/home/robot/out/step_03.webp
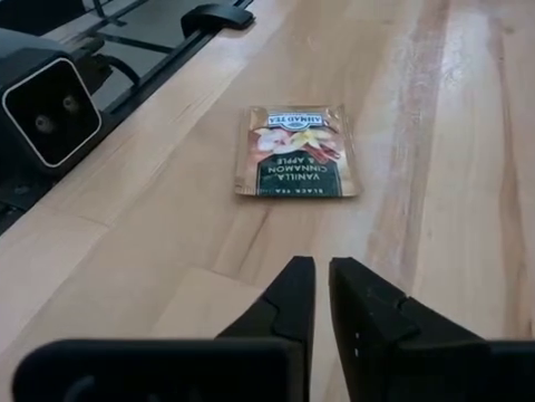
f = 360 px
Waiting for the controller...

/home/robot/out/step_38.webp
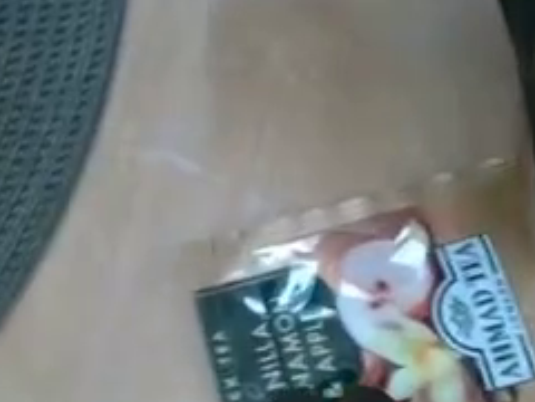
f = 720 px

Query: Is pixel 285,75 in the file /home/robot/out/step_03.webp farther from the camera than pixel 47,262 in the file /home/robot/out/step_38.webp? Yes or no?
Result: yes
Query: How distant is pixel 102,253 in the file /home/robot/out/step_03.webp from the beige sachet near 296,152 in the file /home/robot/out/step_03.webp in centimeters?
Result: roughly 11.0 centimetres
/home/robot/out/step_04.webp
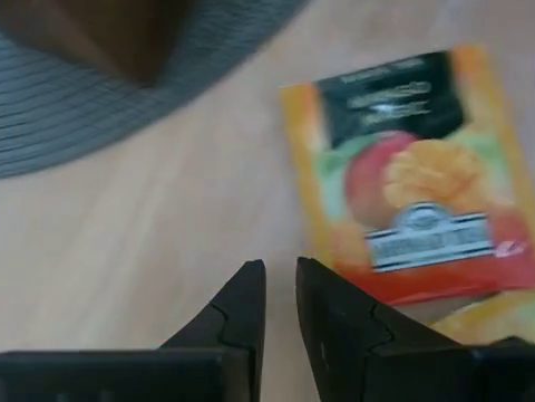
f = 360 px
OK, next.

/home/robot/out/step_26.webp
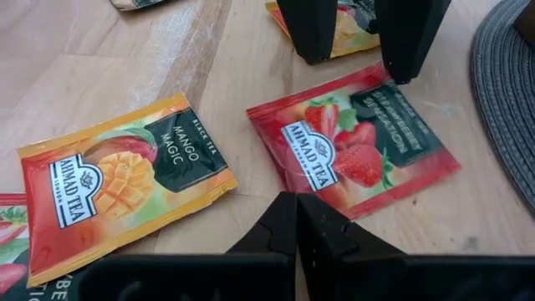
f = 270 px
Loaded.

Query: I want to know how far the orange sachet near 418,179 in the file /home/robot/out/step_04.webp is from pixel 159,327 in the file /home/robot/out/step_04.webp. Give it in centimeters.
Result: roughly 9.6 centimetres
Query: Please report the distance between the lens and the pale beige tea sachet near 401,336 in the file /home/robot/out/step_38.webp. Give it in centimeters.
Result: roughly 15.6 centimetres
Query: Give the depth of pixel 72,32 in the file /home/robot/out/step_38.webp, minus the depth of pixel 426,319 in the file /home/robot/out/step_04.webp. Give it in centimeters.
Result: 7.8 centimetres
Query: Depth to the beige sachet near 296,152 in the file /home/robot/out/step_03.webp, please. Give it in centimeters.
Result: roughly 20.3 centimetres
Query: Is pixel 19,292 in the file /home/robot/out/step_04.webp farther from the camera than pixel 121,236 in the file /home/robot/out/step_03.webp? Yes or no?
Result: no
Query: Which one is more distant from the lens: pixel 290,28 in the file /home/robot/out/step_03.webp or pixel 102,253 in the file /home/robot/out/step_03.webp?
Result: pixel 290,28 in the file /home/robot/out/step_03.webp
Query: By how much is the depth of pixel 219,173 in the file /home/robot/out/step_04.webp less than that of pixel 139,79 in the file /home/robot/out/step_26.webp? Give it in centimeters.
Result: 2.4 centimetres
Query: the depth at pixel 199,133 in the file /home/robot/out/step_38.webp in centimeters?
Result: roughly 17.6 centimetres
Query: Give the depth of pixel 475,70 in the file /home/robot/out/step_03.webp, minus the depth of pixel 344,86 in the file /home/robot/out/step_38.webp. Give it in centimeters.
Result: 8.7 centimetres
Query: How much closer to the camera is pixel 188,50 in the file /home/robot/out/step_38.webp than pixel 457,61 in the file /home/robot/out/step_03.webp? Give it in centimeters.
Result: 9.1 centimetres
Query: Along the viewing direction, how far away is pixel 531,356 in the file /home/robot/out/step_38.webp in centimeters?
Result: roughly 15.3 centimetres
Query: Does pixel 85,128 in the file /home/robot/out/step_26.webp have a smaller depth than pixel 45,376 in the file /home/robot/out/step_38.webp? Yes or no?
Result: yes
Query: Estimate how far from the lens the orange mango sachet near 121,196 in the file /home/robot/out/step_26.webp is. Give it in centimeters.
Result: roughly 10.5 centimetres
